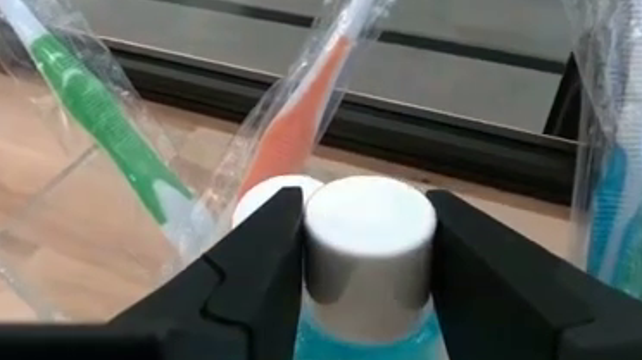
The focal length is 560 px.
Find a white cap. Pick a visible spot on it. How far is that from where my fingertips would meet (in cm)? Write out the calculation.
Where the fingertips would meet: at (365, 211), depth ≈ 10.9 cm
White cap: at (370, 223), depth ≈ 9.0 cm
Ahead = object depth − fingertip depth = 9.0 − 10.9 = -1.9 cm
Right of the fingertips ≈ -0.1 cm
Down from the fingertips ≈ -0.1 cm
Straight-line distance = √(ahead² + right² + down²) = √((-1.9)² + (-0.1)² + (-0.1)²) = 1.9 cm
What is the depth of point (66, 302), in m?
0.21
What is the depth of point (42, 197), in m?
0.25
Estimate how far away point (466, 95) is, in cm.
168.5
